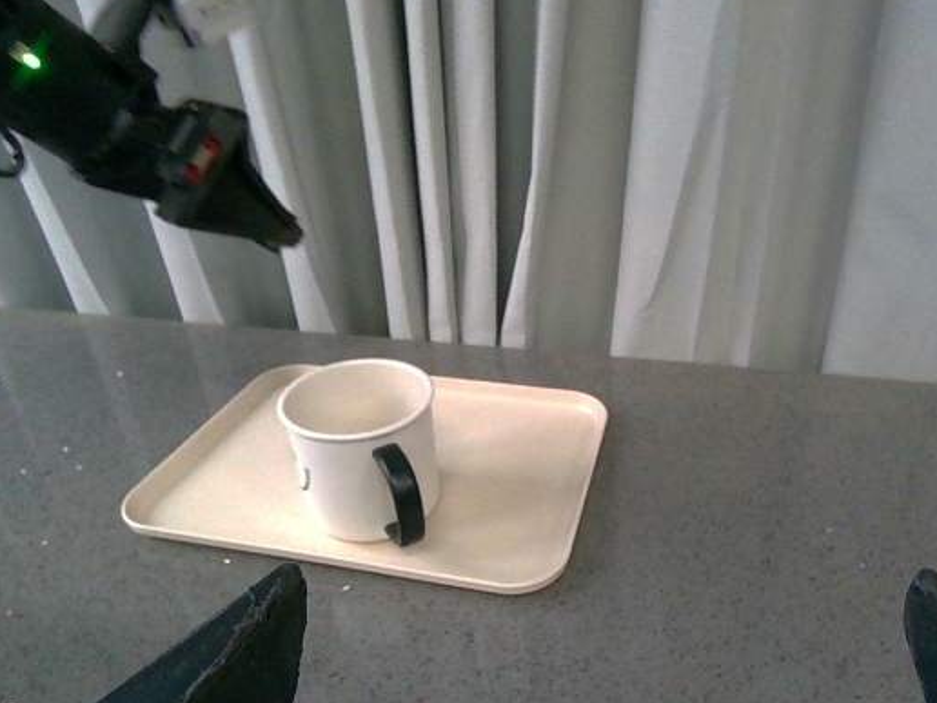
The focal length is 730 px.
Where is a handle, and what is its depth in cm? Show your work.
Location: (407, 531)
Edge pixels: (391, 443), (408, 544)
Apparent span = √((408 - 391)² + (544 - 443)²) = 102 px
Actual span ≈ 6.1 cm
Depth = focal length × actual span / apparent span = 730 × 6.1 / 102 = 43.7 cm
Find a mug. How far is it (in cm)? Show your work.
Location: (355, 416)
Edge pixels: (352, 360), (363, 539)
Apparent span = √((363 - 352)² + (539 - 360)²) = 179 px
Actual span ≈ 12.1 cm
Depth = focal length × actual span / apparent span = 730 × 12.1 / 179 = 49.3 cm
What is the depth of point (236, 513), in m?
0.489
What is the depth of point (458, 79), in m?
0.562
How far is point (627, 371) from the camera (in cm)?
66.3
